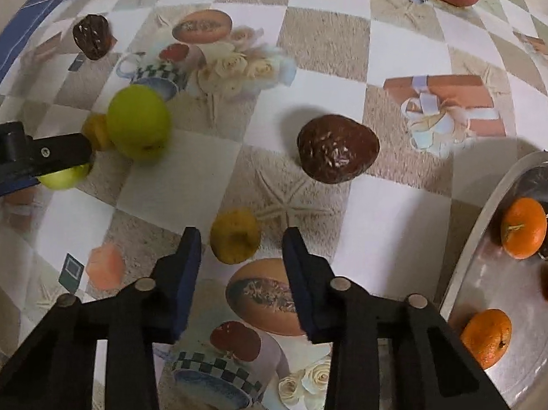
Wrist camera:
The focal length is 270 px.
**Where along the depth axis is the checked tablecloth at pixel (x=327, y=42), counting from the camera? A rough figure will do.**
17cm

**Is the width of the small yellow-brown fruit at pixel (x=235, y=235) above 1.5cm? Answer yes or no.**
yes

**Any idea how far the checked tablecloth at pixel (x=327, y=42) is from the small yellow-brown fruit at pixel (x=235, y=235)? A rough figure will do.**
15cm

